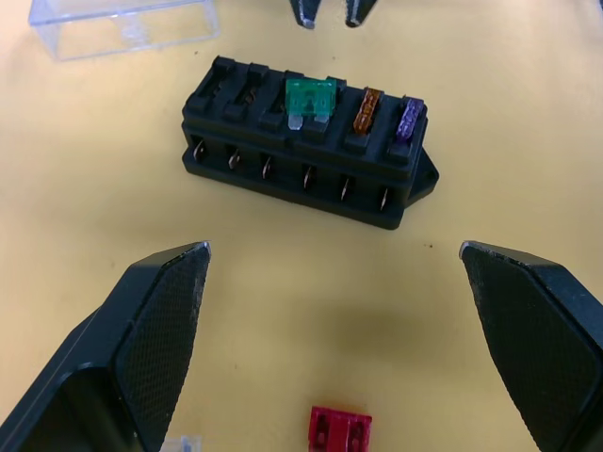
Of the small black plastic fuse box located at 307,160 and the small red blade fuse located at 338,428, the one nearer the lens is the small red blade fuse.
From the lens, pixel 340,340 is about 4.9 in away.
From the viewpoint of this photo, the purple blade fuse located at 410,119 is 5.0 in away.
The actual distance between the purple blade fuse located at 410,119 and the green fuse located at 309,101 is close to 1.4 in.
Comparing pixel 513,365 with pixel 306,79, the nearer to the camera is pixel 513,365.
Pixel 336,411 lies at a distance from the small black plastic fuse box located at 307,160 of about 3.3 in.
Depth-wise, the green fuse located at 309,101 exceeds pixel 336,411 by 0.8 in.
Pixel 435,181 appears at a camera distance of 5.7 in.
